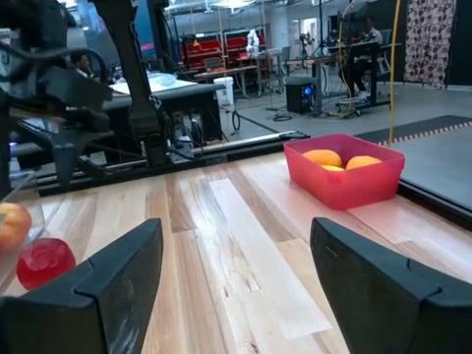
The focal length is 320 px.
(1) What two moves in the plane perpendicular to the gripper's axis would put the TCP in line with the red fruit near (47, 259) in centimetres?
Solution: left: 20.2 centimeters, down: 16.2 centimeters
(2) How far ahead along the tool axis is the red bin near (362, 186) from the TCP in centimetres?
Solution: 34.1 centimeters
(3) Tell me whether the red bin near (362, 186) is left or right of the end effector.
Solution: right
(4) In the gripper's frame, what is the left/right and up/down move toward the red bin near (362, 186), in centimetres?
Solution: right: 21.4 centimeters, down: 11.5 centimeters
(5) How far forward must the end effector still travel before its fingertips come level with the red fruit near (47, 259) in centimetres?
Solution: 22.3 centimeters
